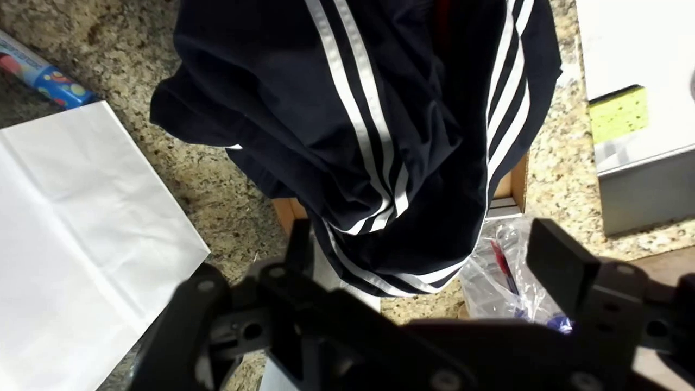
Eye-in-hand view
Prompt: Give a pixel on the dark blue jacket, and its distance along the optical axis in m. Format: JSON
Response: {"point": [380, 125], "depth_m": 0.31}

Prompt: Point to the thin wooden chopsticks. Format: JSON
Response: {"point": null}

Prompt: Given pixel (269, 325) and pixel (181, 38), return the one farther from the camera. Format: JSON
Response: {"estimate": "pixel (181, 38)"}

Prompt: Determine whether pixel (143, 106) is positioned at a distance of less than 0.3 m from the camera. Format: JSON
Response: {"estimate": false}

